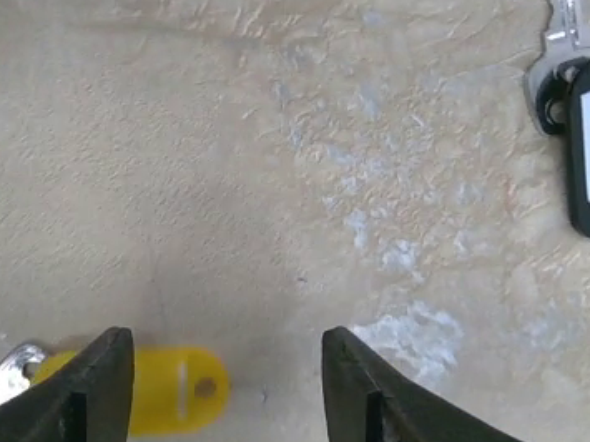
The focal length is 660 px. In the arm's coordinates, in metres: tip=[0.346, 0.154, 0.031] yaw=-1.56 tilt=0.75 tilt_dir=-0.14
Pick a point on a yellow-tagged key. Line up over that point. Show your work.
Yellow-tagged key: at (181, 381)
Where the gripper would land: (218, 325)
Gap right in the image ≈ -0.010 m
Gap up in the image ≈ -0.013 m
Image right, in the arm's axes = (cos(yaw), sin(yaw)) = (cos(-1.56), sin(-1.56)) = (0.011, -1.000)
Image up, in the arm's axes = (-sin(yaw), cos(yaw)) = (1.000, 0.011)
Move = gap right × image right + gap up × image up = -0.010 × (0.011, -1.000) + (-0.013) × (1.000, 0.011) = (-0.013, 0.010) m
Target = tip + move = (0.346, 0.154) + (-0.013, 0.010) = (0.333, 0.164) m
Length of the move = √((-0.013)² + 0.010²) = 0.016 m
Lined up already (within 0.02 m)? 0.016 < 0.02, so yes
